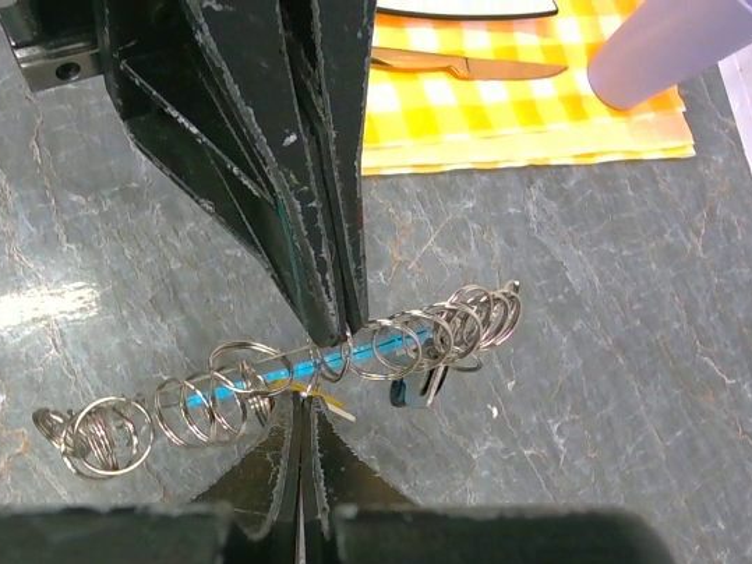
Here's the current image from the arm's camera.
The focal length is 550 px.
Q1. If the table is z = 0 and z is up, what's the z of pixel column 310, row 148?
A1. around 9.9 inches

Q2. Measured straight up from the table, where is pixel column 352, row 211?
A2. around 9.6 inches

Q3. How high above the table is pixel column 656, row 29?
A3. around 2.9 inches

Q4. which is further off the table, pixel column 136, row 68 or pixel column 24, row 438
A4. pixel column 136, row 68

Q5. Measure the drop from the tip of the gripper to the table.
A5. around 8.0 inches

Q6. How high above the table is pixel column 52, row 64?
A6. around 8.8 inches

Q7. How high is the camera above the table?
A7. around 13.7 inches

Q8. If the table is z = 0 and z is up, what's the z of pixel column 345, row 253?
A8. around 9.4 inches

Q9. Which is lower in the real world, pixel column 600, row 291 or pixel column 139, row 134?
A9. pixel column 600, row 291

